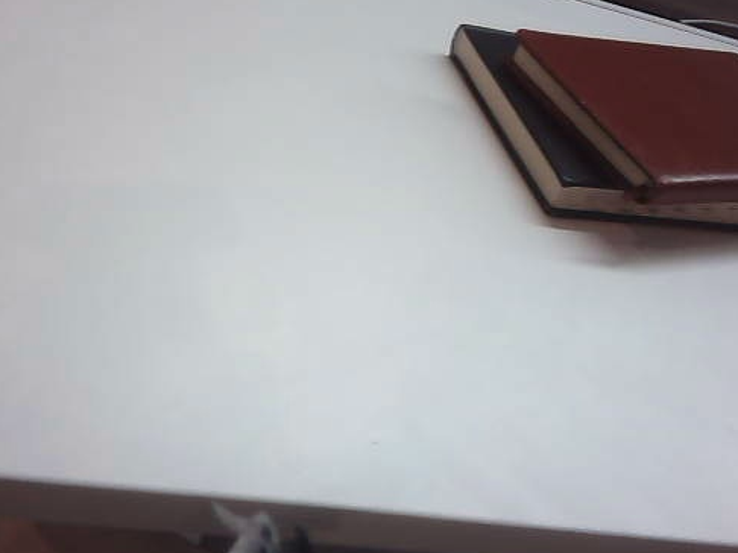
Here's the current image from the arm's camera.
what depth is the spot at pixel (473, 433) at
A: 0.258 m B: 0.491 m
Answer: A
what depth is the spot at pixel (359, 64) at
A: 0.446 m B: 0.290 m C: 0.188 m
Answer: A
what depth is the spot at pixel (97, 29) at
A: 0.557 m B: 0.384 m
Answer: B
